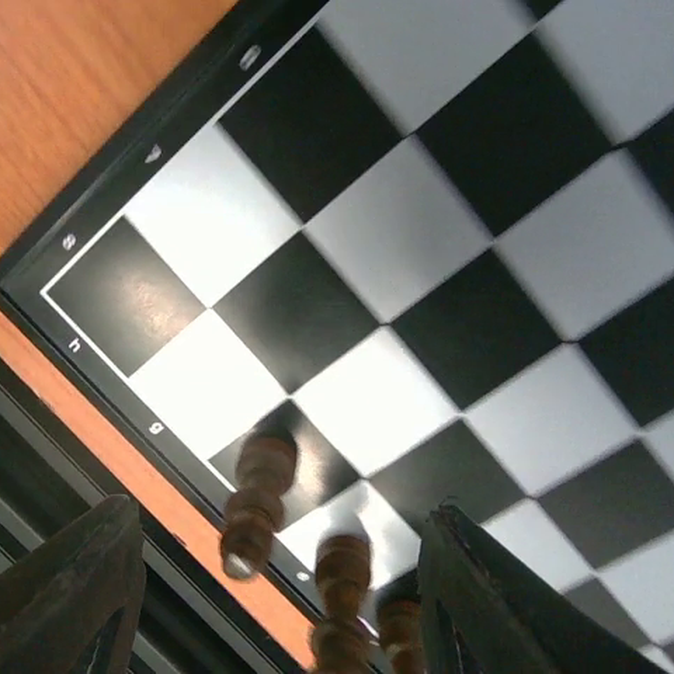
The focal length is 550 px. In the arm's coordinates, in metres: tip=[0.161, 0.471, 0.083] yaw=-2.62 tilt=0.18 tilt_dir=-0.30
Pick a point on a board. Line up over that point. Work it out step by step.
Board: at (417, 239)
Where the gripper would land: (312, 400)
Gap right in the picture ~ 0.025 m
Gap up in the picture ~ 0.043 m
Picture right, in the arm's axes = (cos(yaw), sin(yaw)) = (cos(-2.62), sin(-2.62)) = (-0.867, -0.498)
Picture up, in the arm's axes = (-sin(yaw), cos(yaw)) = (0.498, -0.867)
Move = gap right * picture right + gap up * picture up = 0.025 * (-0.867, -0.498) + 0.043 * (0.498, -0.867) = (0.000, -0.050) m
Goal = tip + move = (0.161, 0.471) + (0.000, -0.050) = (0.161, 0.421) m
Distance to move = sqrt(0.000**2 + (-0.050)**2) = 0.050 m
Lined up already (within 0.02 m)? 0.050 >= 0.02, so no
